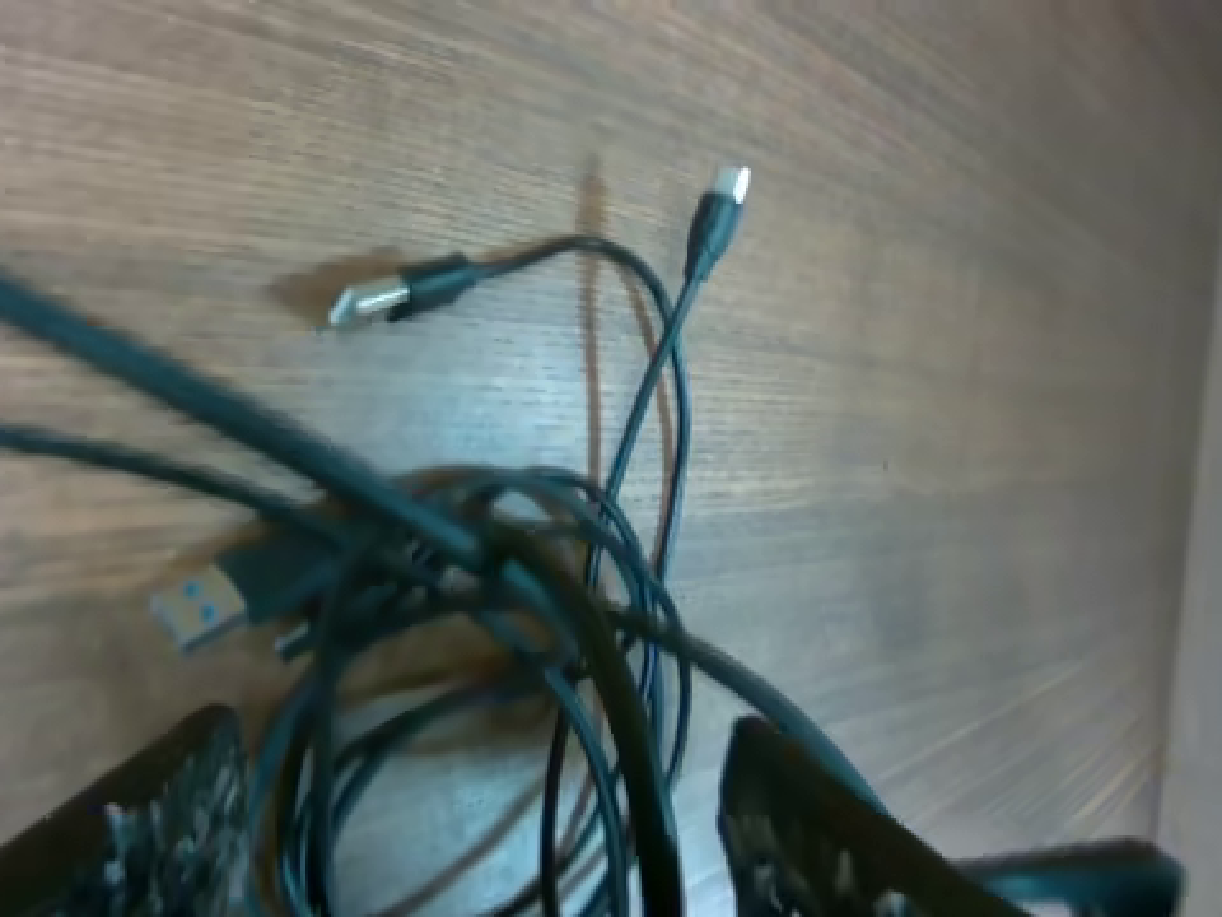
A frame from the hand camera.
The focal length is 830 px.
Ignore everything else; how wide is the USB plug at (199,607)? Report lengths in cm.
Approximately 1.6 cm.

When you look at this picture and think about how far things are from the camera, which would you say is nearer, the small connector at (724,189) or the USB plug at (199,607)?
The USB plug sits closer.

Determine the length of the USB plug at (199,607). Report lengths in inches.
1.3 in.

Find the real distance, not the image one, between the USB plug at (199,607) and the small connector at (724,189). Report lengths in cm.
Roughly 18.4 cm in a straight line.

